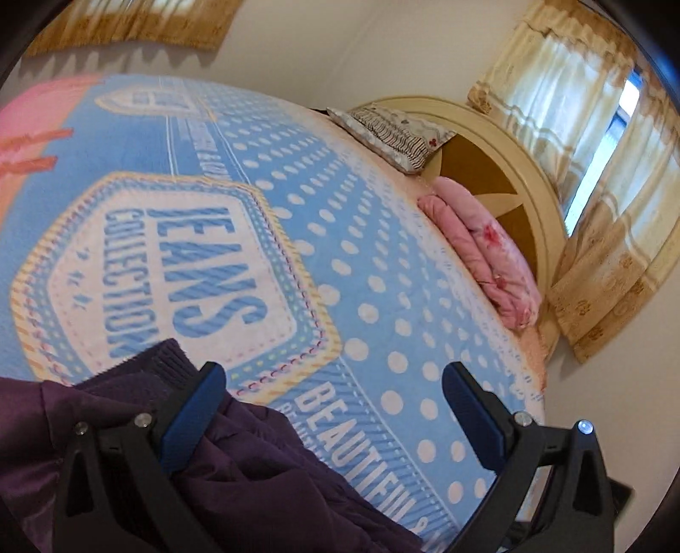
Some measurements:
> is the spot at pixel <343, 357> behind the spot at pixel <405, 122> depth-wise
(A) No
(B) Yes
A
> How far from the spot at pixel <343, 357> is the spot at pixel <369, 236>?
(A) 26.6 centimeters
(B) 100.8 centimeters
(C) 13.7 centimeters
(D) 51.8 centimeters
A
> What's the z-distance of the spot at pixel <481, 134> from the camera?
(A) 100.3 centimeters
(B) 188.1 centimeters
A
